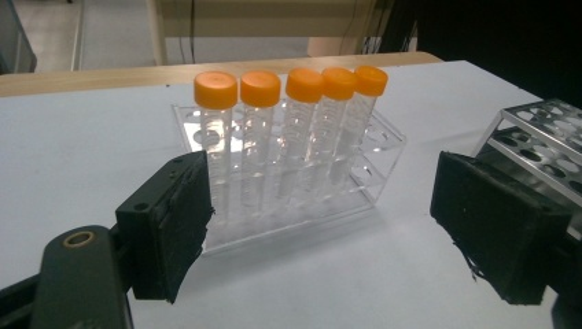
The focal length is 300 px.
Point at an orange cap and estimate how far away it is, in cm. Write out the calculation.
Pixel: (214, 84)
Endpoints: (194, 90), (236, 90)
Apparent size = 236 - 194 = 42 px
Physical size: about 2.0 cm
Distance = focal length * physical size / apparent size = 300 * 2.0 / 42 = 14.3 cm
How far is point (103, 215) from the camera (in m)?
0.218
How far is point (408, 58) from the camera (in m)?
0.654
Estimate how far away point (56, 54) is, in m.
1.892
